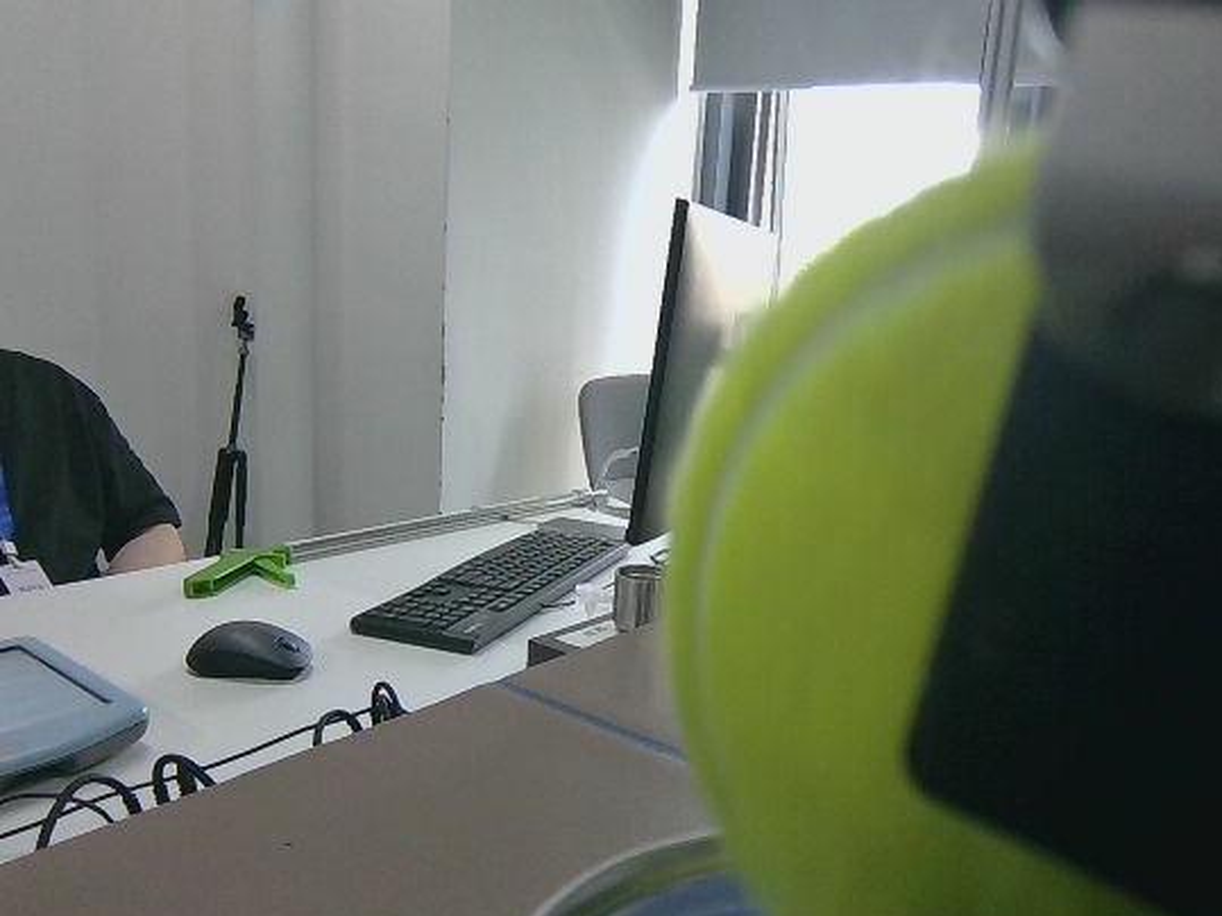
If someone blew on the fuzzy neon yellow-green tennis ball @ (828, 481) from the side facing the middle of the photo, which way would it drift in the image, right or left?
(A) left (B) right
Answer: B
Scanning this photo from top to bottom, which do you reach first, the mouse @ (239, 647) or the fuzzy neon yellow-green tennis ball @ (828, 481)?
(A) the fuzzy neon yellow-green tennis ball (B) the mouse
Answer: A
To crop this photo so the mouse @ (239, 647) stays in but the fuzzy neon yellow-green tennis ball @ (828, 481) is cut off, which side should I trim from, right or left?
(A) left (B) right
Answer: B
